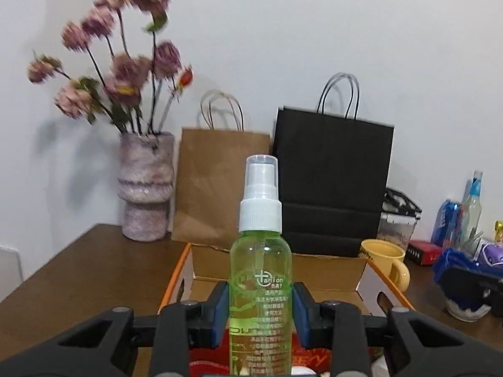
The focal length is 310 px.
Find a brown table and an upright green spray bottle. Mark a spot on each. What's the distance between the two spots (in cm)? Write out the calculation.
Brown table: pixel (66, 289), depth: about 43.6 cm
Upright green spray bottle: pixel (261, 293), depth: about 13.7 cm
Difference across the image: about 33.7 cm
Depth difference = 43.6 - 13.7 = 29.9 cm
Distance = sqrt(difference across the image^2 + depth difference^2) = sqrt(33.7^2 + 29.9^2) = 45.1 cm
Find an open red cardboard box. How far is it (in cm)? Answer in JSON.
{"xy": [327, 271], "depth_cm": 55.4}
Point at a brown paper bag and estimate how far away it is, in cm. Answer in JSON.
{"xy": [217, 184], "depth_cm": 69.7}
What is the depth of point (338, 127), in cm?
63.4
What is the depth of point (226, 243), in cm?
70.3
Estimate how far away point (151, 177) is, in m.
0.635
